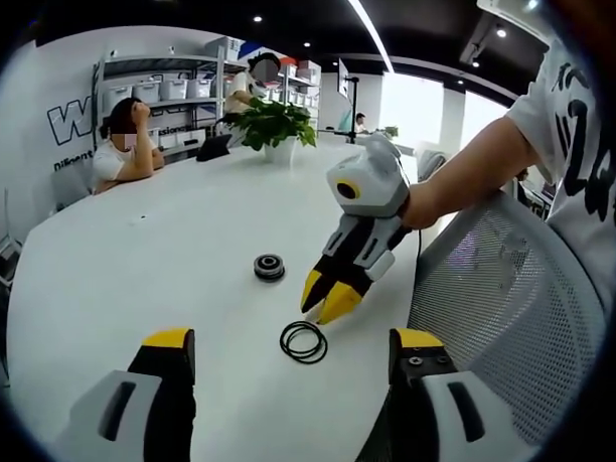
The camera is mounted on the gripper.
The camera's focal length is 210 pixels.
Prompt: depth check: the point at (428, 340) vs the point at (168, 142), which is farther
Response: the point at (168, 142)

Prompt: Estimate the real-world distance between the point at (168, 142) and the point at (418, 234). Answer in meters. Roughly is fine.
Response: 2.54 m

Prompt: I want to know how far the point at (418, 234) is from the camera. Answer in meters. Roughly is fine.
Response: 0.43 m

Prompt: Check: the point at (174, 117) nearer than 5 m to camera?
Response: yes

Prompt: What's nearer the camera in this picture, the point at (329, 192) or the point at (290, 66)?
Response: the point at (329, 192)

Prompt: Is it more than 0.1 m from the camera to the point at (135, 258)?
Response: yes

